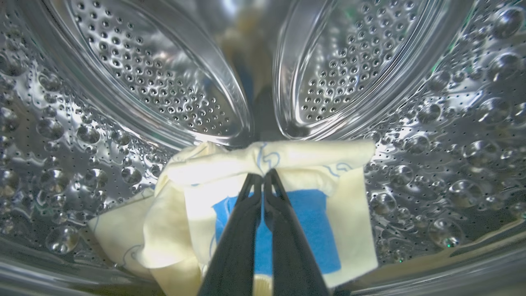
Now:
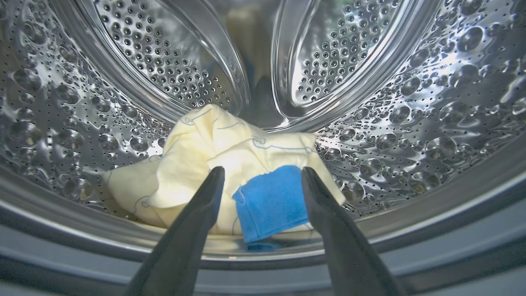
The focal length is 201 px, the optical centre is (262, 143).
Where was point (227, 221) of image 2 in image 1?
hidden
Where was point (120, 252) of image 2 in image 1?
out of view
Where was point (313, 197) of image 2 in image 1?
on the gripper
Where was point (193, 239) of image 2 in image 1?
on the gripper
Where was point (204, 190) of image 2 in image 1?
on the gripper
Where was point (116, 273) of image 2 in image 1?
out of view
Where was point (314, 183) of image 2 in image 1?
on the gripper
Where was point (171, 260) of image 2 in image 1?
on the gripper
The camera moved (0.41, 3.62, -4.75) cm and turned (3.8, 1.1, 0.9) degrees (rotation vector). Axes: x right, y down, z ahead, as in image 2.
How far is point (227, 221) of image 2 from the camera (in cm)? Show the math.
In image 1: hidden, so can't triangulate
Depth: about 17.7 cm
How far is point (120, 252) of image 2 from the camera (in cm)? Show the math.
In image 1: out of view, so can't triangulate
Depth: about 13.1 cm
